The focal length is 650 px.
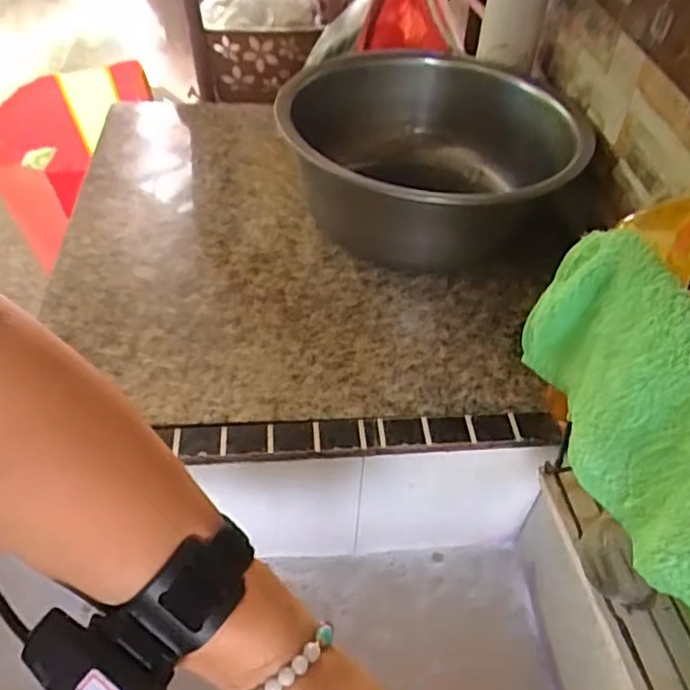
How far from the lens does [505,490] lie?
2.080 ft

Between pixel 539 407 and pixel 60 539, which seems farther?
pixel 539 407

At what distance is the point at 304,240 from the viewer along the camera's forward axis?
773 millimetres

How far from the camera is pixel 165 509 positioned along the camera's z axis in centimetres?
28.7

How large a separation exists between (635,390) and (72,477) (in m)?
0.273

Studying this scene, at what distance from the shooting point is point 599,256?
36.0 cm

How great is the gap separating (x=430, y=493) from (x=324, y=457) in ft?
0.411

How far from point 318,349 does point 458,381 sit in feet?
0.464

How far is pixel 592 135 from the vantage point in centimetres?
68.2

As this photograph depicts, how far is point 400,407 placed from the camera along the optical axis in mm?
603

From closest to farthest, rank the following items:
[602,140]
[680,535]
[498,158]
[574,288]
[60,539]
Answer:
[60,539] → [680,535] → [574,288] → [602,140] → [498,158]

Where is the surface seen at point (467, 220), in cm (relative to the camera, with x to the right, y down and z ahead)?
(11.6, -11.7, 61.4)

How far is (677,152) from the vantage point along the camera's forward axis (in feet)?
1.899

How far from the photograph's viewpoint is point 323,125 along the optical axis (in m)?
0.808

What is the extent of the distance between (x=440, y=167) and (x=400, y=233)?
0.229m

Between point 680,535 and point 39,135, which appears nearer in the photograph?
point 680,535

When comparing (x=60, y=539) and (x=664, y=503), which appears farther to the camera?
(x=664, y=503)

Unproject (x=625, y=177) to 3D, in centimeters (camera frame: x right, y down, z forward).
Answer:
(28.4, -17.0, 65.8)

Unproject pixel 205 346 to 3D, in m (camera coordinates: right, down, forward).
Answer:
(-0.136, 0.001, 0.637)

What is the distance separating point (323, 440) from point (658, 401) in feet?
1.015

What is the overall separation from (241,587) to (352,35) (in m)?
1.040

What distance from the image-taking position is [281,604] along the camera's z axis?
30.1 cm

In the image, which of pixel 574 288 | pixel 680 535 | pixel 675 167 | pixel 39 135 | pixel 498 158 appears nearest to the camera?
pixel 680 535
